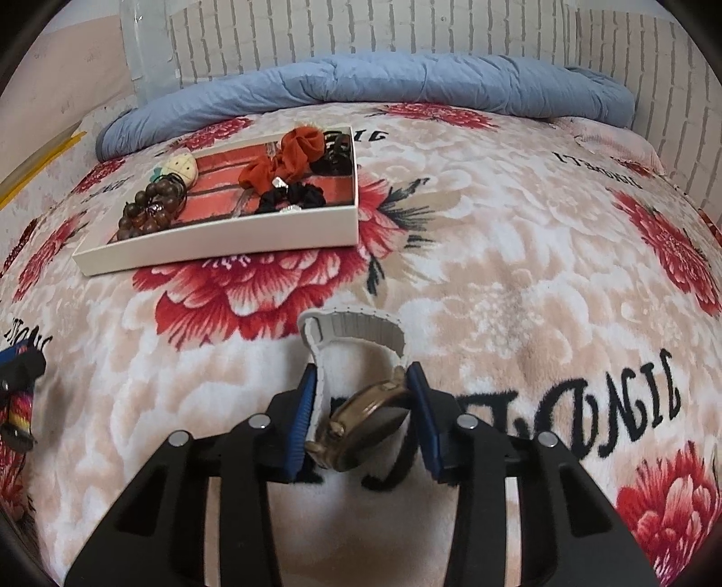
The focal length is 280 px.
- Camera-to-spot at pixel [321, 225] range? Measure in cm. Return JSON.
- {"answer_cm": 19.3}
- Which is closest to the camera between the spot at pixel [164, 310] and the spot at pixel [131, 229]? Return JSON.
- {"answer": "spot at pixel [164, 310]"}
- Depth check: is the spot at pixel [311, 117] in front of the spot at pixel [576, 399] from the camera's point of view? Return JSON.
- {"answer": false}
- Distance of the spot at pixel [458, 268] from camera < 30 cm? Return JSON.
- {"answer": true}
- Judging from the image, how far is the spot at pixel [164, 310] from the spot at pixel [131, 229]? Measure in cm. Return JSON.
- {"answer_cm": 17.4}
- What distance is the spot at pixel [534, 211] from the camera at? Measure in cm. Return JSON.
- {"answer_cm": 23.6}
